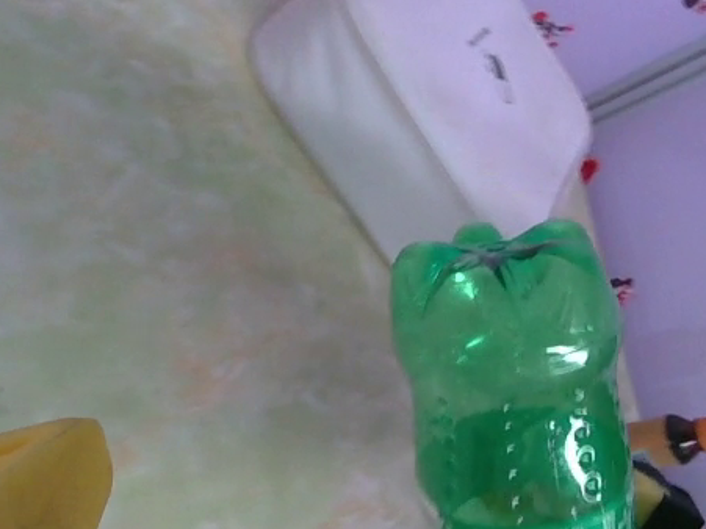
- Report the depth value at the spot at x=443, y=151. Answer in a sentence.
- It's roughly 0.360 m from the lens.
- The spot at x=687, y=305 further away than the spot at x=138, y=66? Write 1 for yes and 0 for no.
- 1
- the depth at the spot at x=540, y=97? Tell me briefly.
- Somewhere near 0.482 m.
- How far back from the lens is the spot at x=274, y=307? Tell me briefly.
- 0.353 m or so.
